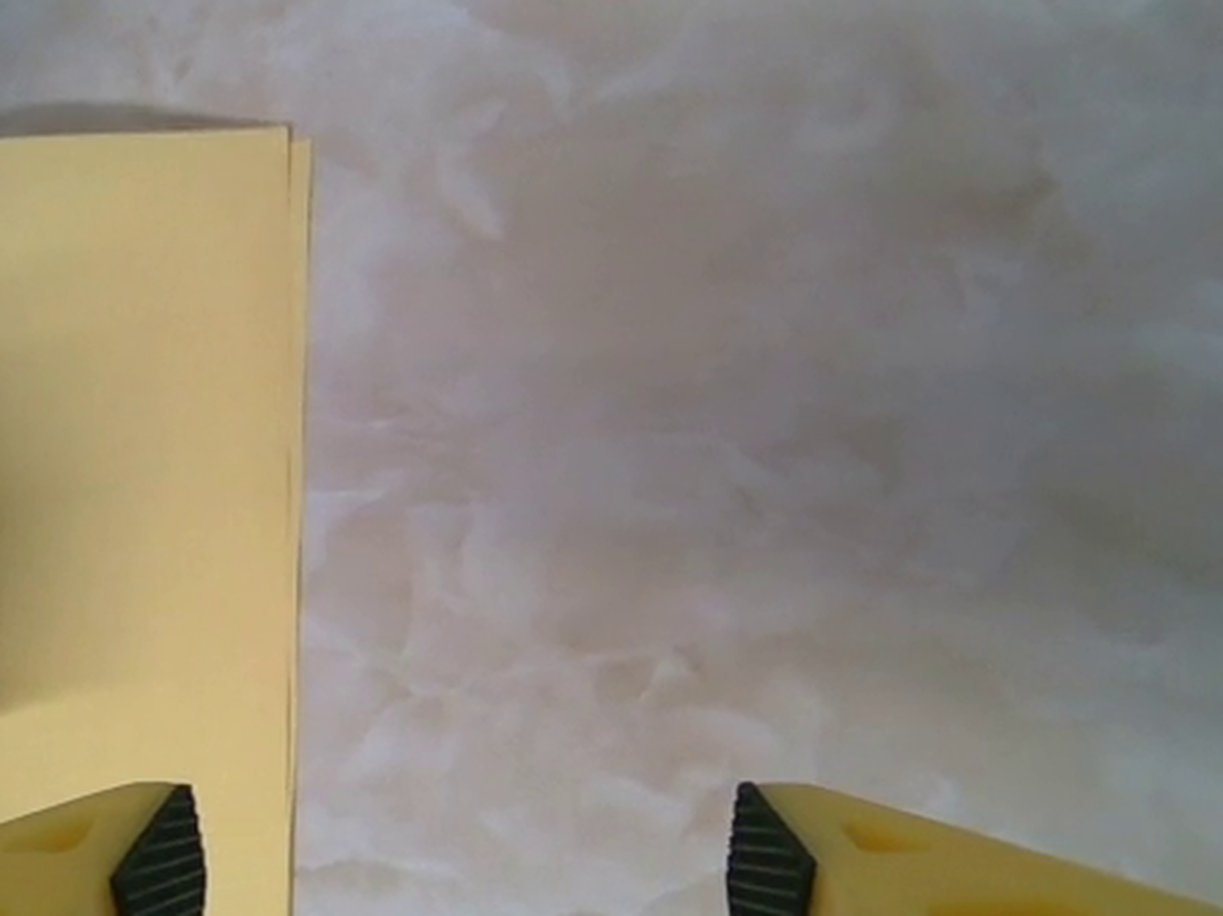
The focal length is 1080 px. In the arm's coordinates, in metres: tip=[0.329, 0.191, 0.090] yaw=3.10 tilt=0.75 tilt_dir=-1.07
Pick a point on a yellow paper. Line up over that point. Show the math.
Yellow paper: at (91, 445)
Going straight down, the gripper lands at: (692, 739)
Error right in the image: about -0.120 m
Error up in the image: about 0.053 m
Image right, in the arm's axes = (cos(yaw), sin(yaw)) = (cos(3.10), sin(3.10)) = (-0.999, 0.042)
Image up, in the arm's axes = (-sin(yaw), cos(yaw)) = (-0.042, -0.999)
Move = error right * image right + error up * image up = -0.120 * (-0.999, 0.042) + 0.053 * (-0.042, -0.999) = (0.118, -0.058) m
Target = tip + move = (0.329, 0.191) + (0.118, -0.058) = (0.447, 0.133) m
Distance to move = sqrt(0.118^2 + (-0.058)^2) = 0.131 m
Already lined up (within 0.02 m)? 0.131 >= 0.02, so no
